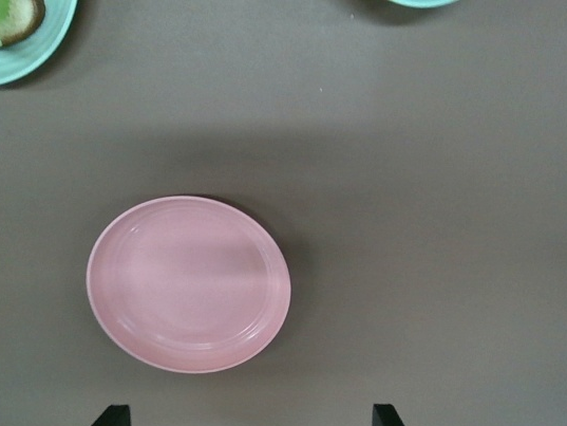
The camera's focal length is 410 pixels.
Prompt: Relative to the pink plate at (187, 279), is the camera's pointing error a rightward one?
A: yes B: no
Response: A

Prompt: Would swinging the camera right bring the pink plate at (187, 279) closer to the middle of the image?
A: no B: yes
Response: A

